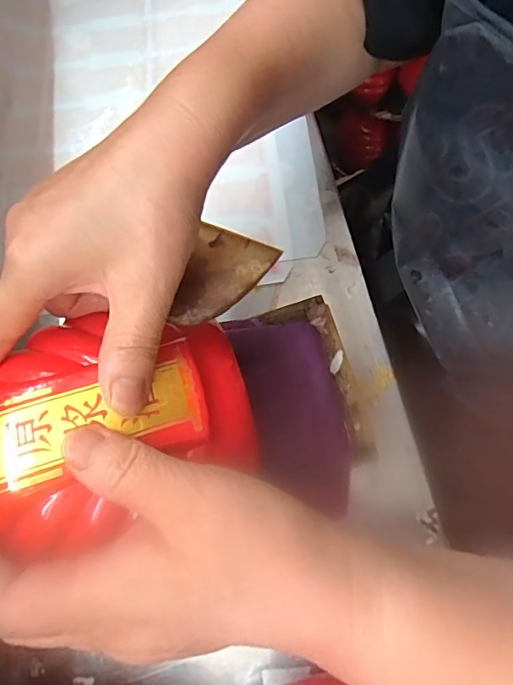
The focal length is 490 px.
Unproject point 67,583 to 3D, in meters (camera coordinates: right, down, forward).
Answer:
(-0.068, 0.083, 0.202)

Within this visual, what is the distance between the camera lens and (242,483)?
208mm

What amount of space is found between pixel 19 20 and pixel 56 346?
1.277ft

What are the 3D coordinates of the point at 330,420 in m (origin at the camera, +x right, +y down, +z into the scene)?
(0.047, 0.045, 0.329)

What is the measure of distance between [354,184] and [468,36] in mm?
296

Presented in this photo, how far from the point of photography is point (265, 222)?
0.395 meters

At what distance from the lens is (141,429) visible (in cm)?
22.6

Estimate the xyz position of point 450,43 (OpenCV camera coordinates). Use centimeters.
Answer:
(8.8, -13.7, 20.1)

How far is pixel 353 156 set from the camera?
927 millimetres

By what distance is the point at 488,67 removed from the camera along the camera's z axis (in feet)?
0.640

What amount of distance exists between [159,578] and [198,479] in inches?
1.34

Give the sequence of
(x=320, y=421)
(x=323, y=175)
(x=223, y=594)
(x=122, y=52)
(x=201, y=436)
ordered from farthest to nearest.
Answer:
(x=122, y=52), (x=323, y=175), (x=320, y=421), (x=201, y=436), (x=223, y=594)

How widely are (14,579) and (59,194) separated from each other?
148mm

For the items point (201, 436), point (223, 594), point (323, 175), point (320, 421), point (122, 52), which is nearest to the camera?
point (223, 594)

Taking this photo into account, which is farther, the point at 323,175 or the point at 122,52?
the point at 122,52

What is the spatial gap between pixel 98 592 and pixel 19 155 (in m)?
0.370

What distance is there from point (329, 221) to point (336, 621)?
0.279 metres

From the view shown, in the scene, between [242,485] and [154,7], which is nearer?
[242,485]

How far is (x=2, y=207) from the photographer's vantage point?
0.414 meters

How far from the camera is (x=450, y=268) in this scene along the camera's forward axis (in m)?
0.266

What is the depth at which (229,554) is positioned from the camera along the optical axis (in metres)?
0.195

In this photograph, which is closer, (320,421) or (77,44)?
(320,421)

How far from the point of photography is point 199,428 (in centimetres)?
23.2
